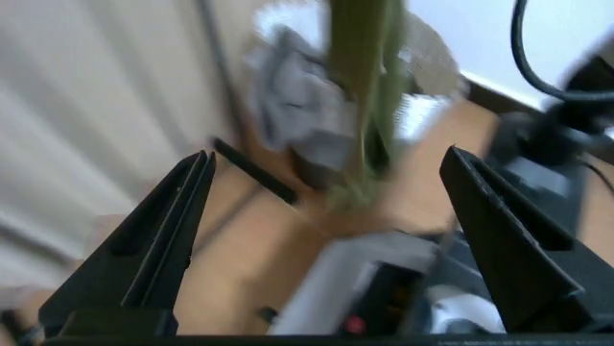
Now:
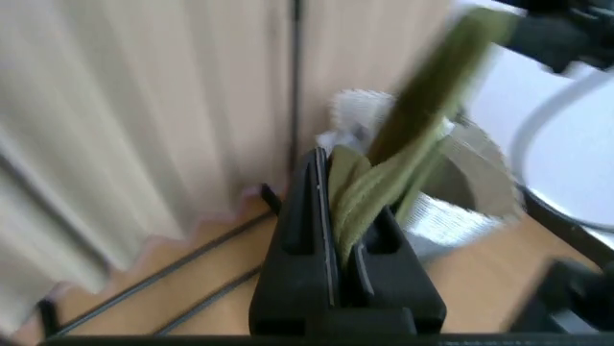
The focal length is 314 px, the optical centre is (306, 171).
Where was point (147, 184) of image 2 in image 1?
[71, 155]
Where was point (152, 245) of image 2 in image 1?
[106, 225]
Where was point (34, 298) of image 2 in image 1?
out of view
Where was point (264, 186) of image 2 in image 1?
[212, 138]
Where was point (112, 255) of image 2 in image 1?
[61, 243]
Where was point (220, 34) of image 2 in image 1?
out of view
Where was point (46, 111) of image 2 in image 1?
out of view
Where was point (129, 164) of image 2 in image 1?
[40, 136]
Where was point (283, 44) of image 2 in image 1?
out of view
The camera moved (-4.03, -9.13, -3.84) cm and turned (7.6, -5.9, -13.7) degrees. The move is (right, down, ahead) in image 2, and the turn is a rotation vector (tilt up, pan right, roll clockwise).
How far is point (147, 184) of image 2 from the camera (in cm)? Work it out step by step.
In image 1: (71, 155)
Lens distortion: small
Corrected for the turn = (71, 155) rotated by (-7.6, 5.9, 13.7) degrees = (124, 148)
Disparity in y = 148 - 184 = -36 px
Pixels from centre = 148 - 171 = -23 px
Depth = (focal length * move down - pixels from centre * move ahead) / disparity = (314 * (-9.13) - (-23) * (-3.84)) / (-36) = (-2866.82 - 88.32) / (-36) = -2955.14 / (-36) = 82.1 cm
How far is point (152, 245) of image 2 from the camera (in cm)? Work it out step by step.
In image 1: (106, 225)
Lens distortion: small
Corrected for the turn = (106, 225) rotated by (-7.6, 5.9, 13.7) degrees = (134, 220)
Disparity in y = 220 - 245 = -25 px
Pixels from centre = 220 - 171 = 49 px
Depth = (focal length * move down - pixels from centre * move ahead) / disparity = (314 * (-9.13) - 49 * (-3.84)) / (-25) = (-2866.82 - (-188.16)) / (-25) = -2678.66 / (-25) = 107.1 cm
